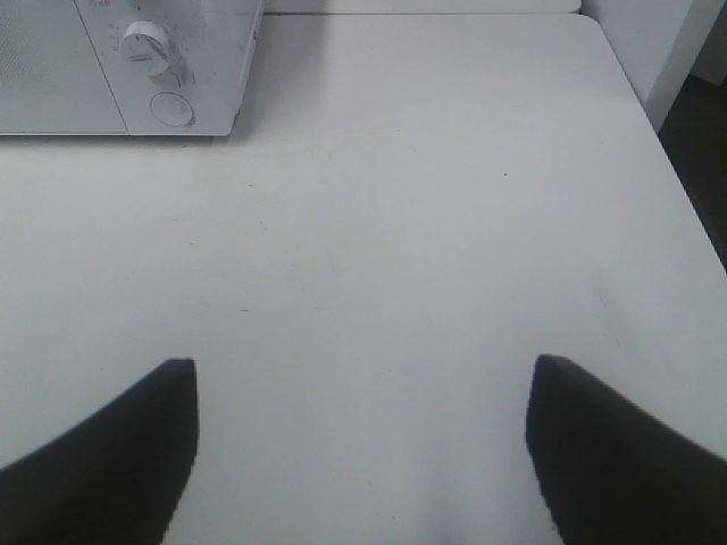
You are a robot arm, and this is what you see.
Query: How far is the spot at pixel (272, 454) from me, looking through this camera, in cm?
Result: 34.5 cm
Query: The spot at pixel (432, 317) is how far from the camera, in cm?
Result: 40.8 cm
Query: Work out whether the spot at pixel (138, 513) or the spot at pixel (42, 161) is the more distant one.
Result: the spot at pixel (42, 161)
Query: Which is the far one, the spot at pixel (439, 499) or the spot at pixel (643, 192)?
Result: the spot at pixel (643, 192)
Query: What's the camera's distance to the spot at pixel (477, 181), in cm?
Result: 50.1 cm
